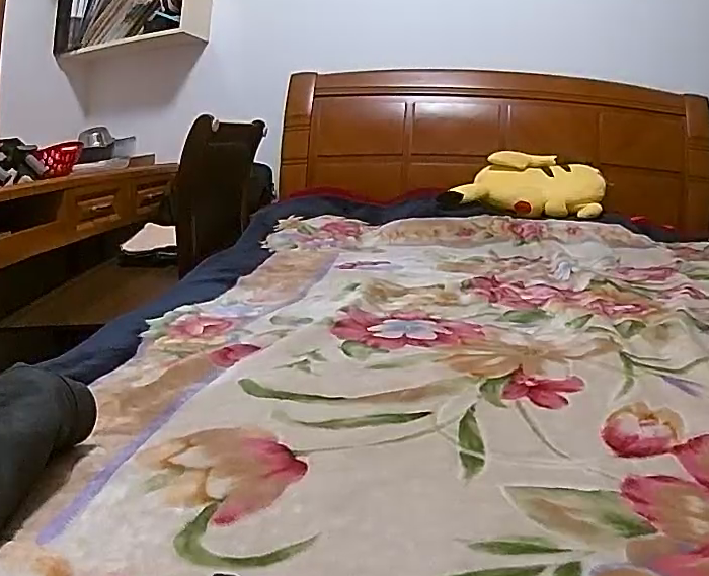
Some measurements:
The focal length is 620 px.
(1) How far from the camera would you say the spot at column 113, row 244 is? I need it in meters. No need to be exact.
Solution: approx. 1.82 m
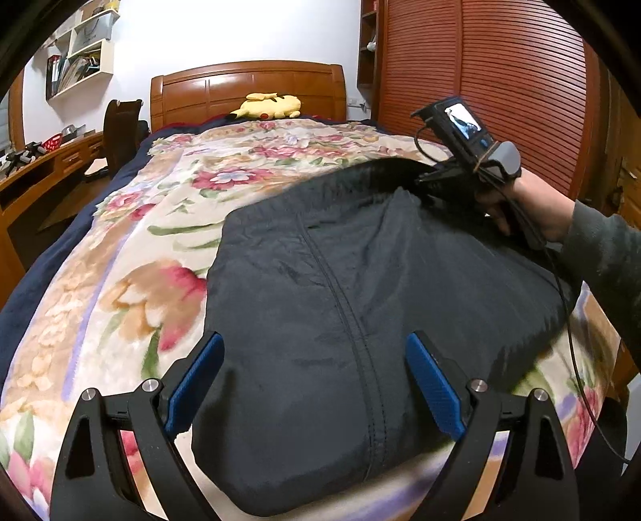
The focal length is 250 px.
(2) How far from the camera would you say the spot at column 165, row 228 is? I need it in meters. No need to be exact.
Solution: approx. 0.35 m
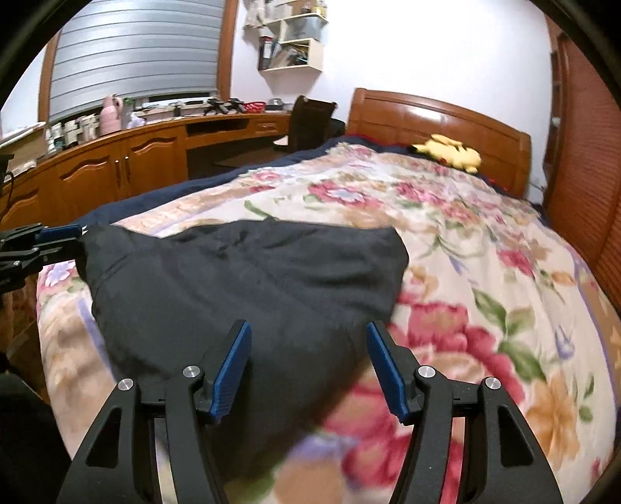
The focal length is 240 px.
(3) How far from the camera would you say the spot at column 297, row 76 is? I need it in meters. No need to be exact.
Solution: approx. 1.65 m
